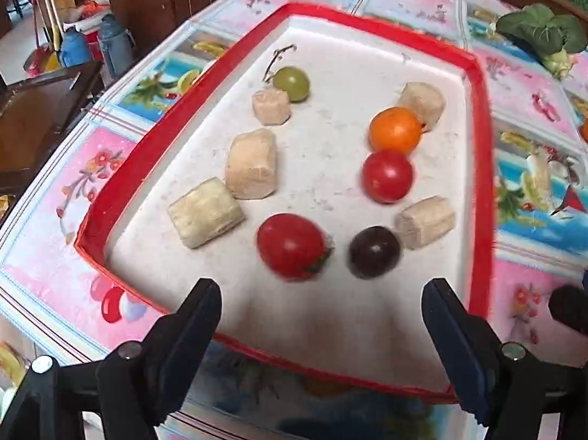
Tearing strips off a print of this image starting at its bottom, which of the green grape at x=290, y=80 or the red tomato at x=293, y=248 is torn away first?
the red tomato
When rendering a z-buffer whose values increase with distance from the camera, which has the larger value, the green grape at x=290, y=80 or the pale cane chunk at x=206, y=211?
the green grape
